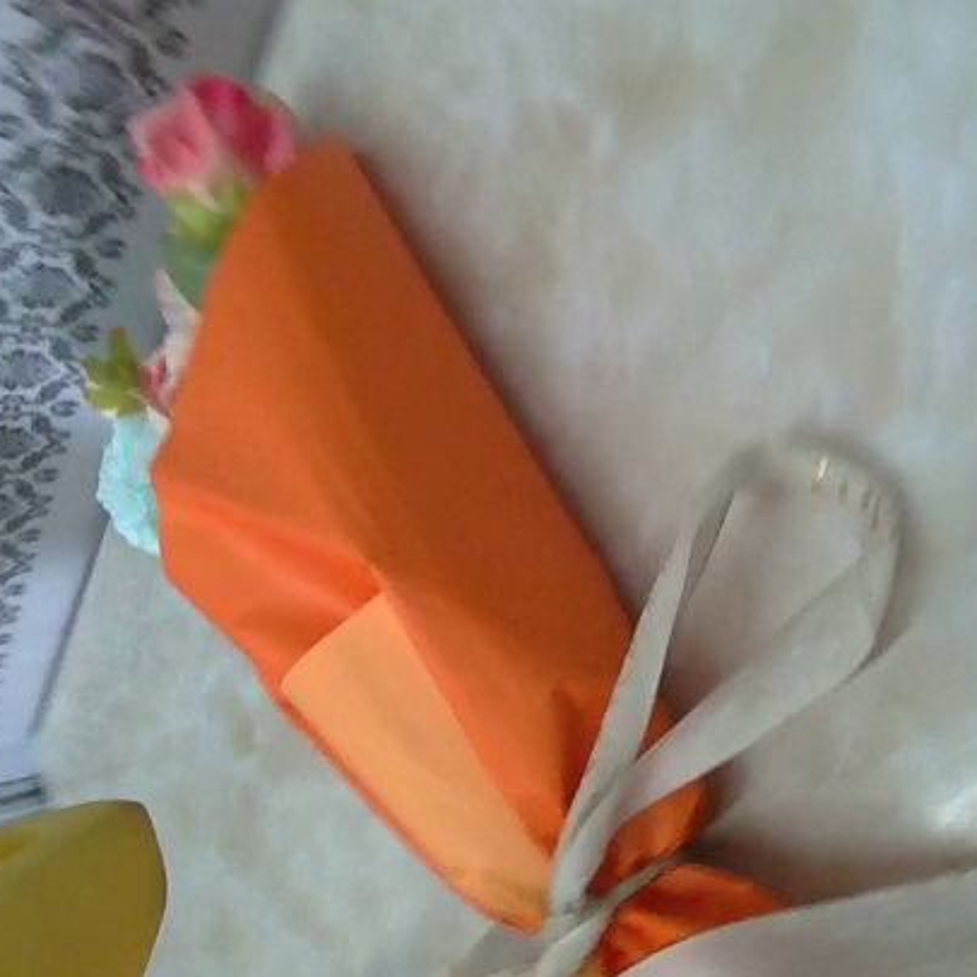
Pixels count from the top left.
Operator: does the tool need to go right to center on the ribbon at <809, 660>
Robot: Yes.
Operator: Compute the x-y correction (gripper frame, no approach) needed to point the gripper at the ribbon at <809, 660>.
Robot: Right: 2.0 inches, down: 3.2 inches.
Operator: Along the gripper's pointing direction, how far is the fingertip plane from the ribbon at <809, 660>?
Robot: 5.6 inches.
